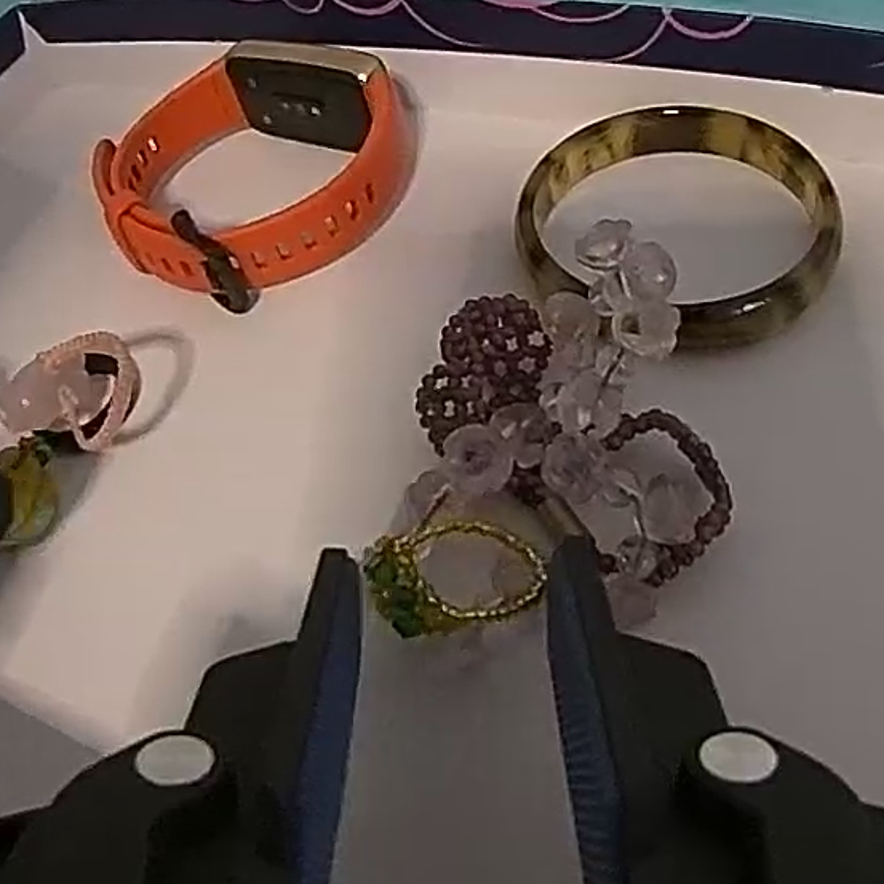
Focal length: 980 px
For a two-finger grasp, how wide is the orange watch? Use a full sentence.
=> The estimated width of the orange watch is 6.6 centimetres.
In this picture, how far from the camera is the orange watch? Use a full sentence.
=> The depth of the orange watch is 21.7 centimetres.
